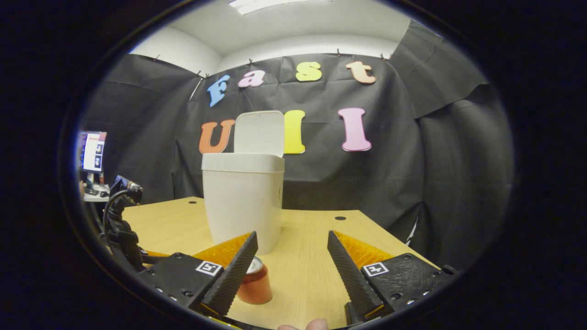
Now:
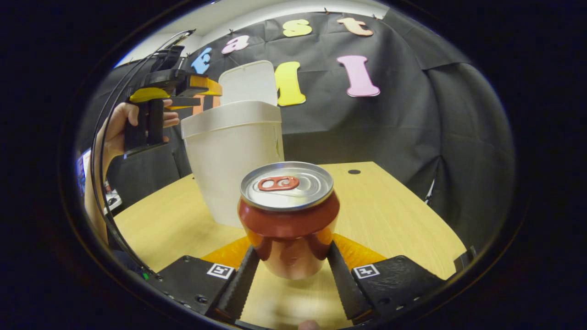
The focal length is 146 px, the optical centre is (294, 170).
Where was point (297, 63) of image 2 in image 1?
[302, 112]
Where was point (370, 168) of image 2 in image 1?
[355, 216]
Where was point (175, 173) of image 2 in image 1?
[170, 191]
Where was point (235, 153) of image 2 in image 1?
[245, 194]
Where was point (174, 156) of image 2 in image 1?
[172, 176]
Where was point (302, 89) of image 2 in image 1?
[304, 139]
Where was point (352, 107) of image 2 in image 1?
[344, 161]
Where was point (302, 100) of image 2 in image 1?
[302, 150]
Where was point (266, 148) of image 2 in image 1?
[271, 194]
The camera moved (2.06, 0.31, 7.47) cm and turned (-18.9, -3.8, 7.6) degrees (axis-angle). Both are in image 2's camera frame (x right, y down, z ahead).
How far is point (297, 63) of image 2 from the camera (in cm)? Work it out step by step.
Same point in image 1: (302, 112)
Lens distortion: too large to triangulate
Estimated depth ≈ 59.4 cm
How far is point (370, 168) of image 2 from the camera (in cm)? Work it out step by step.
Same point in image 1: (355, 216)
Lens distortion: too large to triangulate
Estimated depth ≈ 60.2 cm
